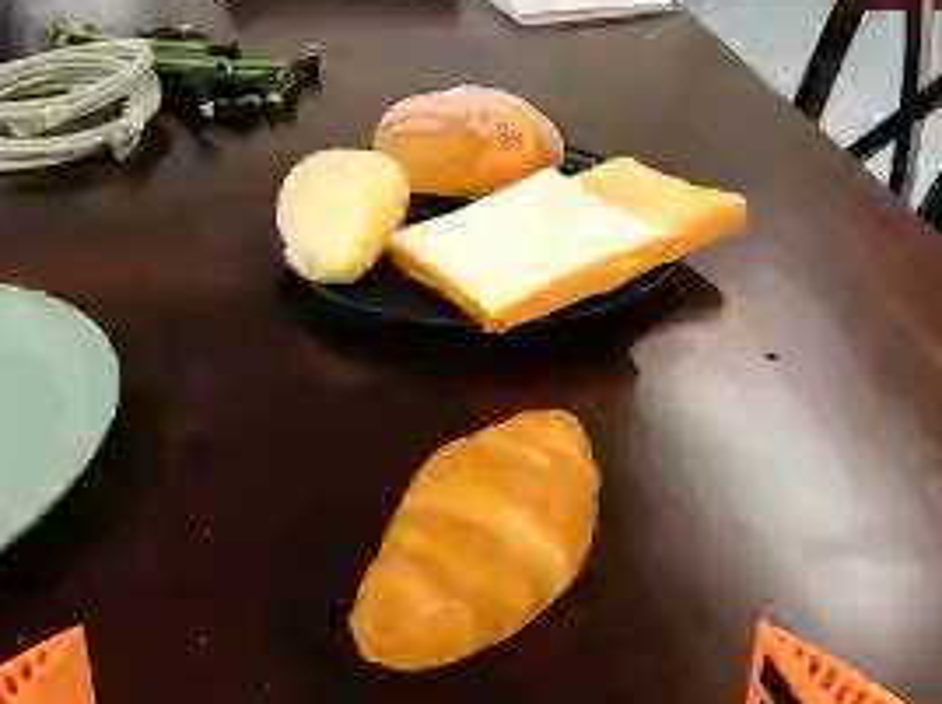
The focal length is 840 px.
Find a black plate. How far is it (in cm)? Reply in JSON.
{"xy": [386, 299], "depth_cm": 45.9}
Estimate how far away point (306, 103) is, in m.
0.720
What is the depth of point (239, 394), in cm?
40.9
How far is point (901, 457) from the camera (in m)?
0.372
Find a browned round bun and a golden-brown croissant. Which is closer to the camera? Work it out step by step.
Browned round bun: at (463, 141), depth ~ 50.5 cm
Golden-brown croissant: at (488, 537), depth ~ 28.5 cm
Depths: 28.5 < 50.5
Closer: golden-brown croissant
